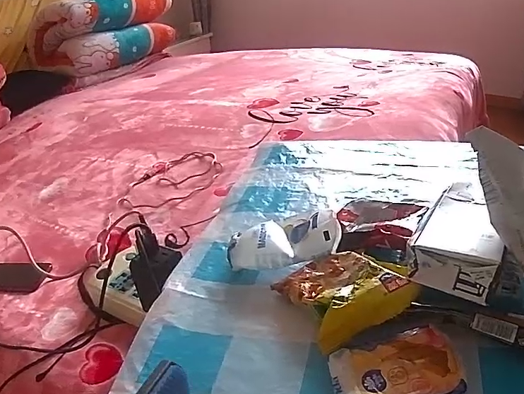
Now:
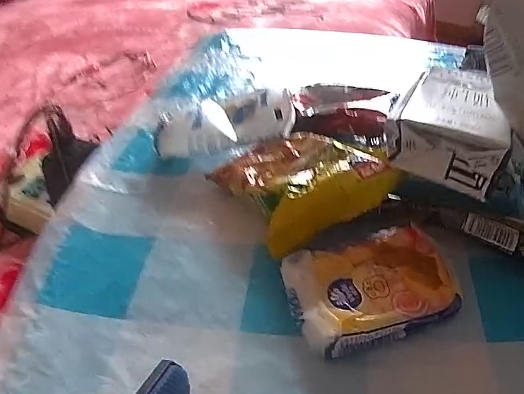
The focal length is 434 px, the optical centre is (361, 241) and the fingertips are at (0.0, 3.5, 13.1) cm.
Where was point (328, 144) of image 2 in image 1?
[365, 262]
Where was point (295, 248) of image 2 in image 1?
[338, 347]
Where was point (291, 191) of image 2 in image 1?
[335, 303]
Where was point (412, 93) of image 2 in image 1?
[430, 216]
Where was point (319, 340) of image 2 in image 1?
out of view
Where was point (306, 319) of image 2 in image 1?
out of view
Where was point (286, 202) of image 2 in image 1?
[331, 311]
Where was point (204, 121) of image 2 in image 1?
[267, 240]
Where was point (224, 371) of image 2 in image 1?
out of view
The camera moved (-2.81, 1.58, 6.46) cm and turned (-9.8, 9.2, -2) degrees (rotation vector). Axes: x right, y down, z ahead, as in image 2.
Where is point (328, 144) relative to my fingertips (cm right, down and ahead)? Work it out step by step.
Same point in image 1: (365, 262)
Lens distortion: small
Corrected for the turn = (365, 262) rotated by (9.8, -9.2, 2) degrees = (295, 186)
Parallax in y = 186 − 144 = 42 px
Pixels from centre = 186 − 241 = -55 px
Depth = (focal length × move down − pixels from centre × move ahead) / parallax = (434 × 1.58 − (-55) × 6.46) / 42 = (685.72 − (-355.3)) / 42 = 1041.02 / 42 = 24.8 cm
Right of the camera = (x − centre x) × depth / focal length = (328 − 361) × 24.8 / 434 = -1.9 cm
Down from the camera = (y − centre y) × depth / focal length = (144 − 241) × 24.8 / 434 = -5.5 cm
Offset = (right, down, depth) − fingertips = (-1.9, -5.5, 24.8) − (0.0, 3.5, 13.1) = (-1.9, -9.0, 11.7) cm
Between the fingers? no
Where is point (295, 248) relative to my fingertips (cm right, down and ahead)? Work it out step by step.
Same point in image 1: (338, 347)
Lens distortion: small
Corrected for the turn = (338, 347) rotated by (9.8, -9.2, 2) degrees = (266, 270)
Parallax in x = 266 − 295 = -29 px
Pixels from centre = 266 − 361 = -95 px
Depth = (focal length × move right − pixels from centre × move ahead) / parallax = (434 × (-2.81) − (-95) × 6.46) / (-29) = (-1219.54 − (-613.7)) / (-29) = -605.84 / (-29) = 20.9 cm
Right of the camera = (x − centre x) × depth / focal length = (295 − 361) × 20.9 / 434 = -3.2 cm
Down from the camera = (y − centre y) × depth / focal length = (248 − 241) × 20.9 / 434 = 0.3 cm
Offset = (right, down, depth) − fingertips = (-3.2, 0.3, 20.9) − (0.0, 3.5, 13.1) = (-3.2, -3.2, 7.8) cm
Between the fingers? no
